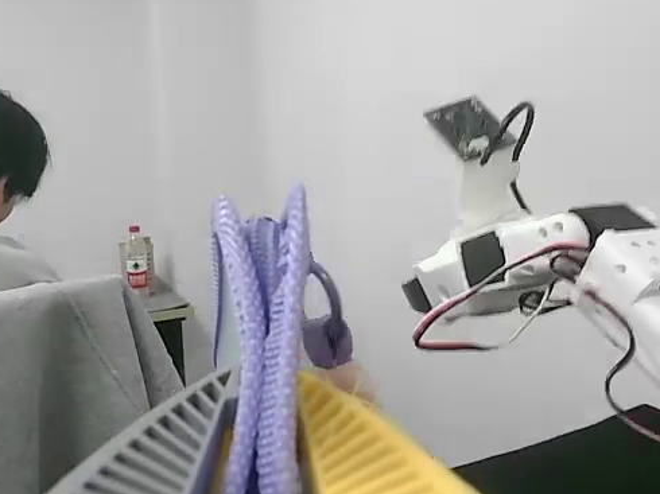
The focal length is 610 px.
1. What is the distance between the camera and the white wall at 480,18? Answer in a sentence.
Measured from the camera, the white wall at 480,18 is 42.7 inches away.
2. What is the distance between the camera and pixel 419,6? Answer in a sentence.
Measured from the camera, pixel 419,6 is 48.4 inches away.
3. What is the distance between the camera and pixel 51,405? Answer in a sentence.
Measured from the camera, pixel 51,405 is 21.9 inches away.
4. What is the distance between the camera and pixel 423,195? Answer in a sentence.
Measured from the camera, pixel 423,195 is 50.9 inches away.
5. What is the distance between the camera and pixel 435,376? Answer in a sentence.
Measured from the camera, pixel 435,376 is 52.0 inches away.
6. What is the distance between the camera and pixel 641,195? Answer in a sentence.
Measured from the camera, pixel 641,195 is 33.7 inches away.
